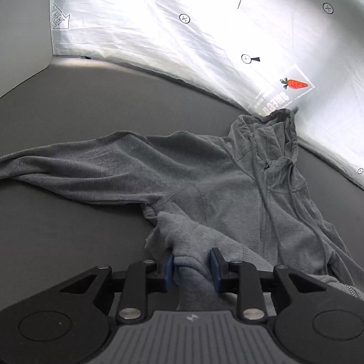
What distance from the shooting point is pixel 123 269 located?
23.4 cm

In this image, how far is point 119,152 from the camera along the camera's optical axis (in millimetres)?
317

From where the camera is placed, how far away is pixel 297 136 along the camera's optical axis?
588mm

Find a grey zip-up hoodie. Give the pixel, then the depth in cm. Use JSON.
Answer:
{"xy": [220, 190], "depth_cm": 33.8}

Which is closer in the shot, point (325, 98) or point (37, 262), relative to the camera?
point (37, 262)

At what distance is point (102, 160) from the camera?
311 mm

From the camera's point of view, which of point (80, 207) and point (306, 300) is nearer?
point (306, 300)

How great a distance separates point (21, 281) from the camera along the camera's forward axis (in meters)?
0.178

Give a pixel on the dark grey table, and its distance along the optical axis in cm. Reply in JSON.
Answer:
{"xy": [52, 252], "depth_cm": 21.6}

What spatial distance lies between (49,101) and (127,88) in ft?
0.630

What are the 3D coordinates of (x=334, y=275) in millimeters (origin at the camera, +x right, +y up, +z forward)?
(308, -181, 310)

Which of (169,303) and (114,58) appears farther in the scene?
(114,58)

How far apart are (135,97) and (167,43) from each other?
0.647 ft

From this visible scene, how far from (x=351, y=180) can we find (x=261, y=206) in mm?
572

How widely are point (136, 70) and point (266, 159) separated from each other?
442 millimetres

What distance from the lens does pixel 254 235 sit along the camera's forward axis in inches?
11.63

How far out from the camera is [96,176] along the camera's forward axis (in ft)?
0.931

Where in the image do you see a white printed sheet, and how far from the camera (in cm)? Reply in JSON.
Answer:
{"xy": [220, 42], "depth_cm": 45.3}

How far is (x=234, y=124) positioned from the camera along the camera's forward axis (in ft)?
1.570

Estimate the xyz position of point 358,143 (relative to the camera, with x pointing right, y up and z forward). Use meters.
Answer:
(0.581, 0.149, 0.504)
